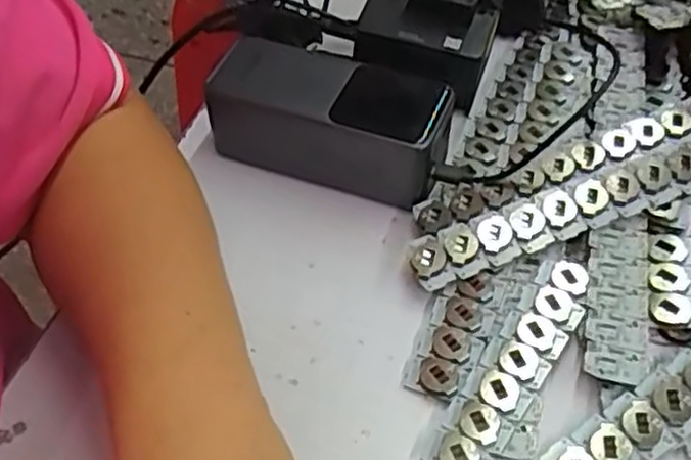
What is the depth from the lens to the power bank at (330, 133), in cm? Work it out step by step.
Opposite edges: (205, 84), (445, 153)
Actual span across the view ≈ 13.8 cm
Apparent span = sqrt((445 - 205)^2 + (153 - 84)^2) = 250 px
Focal length ≈ 740 px
Depth = focal length * actual span / apparent span = 740 * 13.8 / 250 = 40.8 cm
